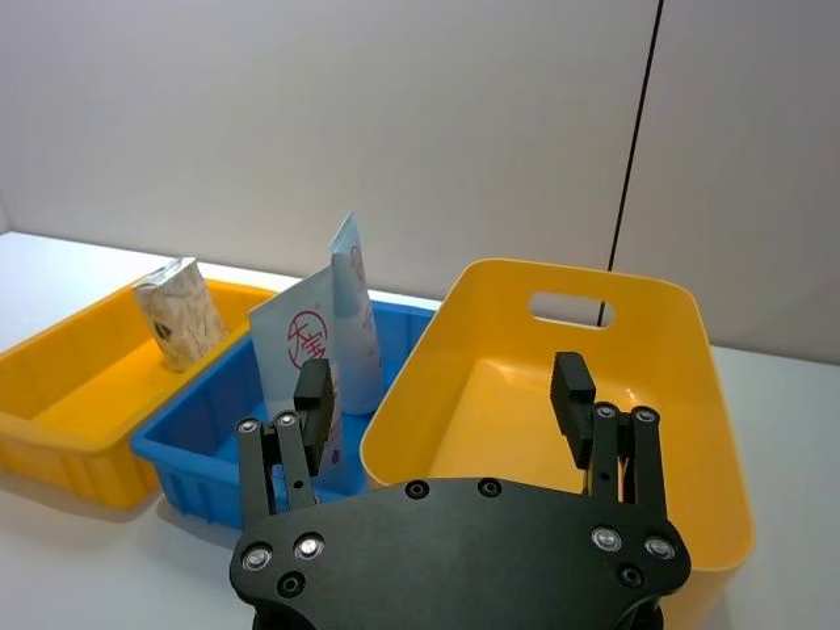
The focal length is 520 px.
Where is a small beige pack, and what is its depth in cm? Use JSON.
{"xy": [179, 314], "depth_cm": 47.7}
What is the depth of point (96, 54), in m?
0.62
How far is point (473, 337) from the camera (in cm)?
47.9
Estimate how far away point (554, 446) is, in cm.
40.4
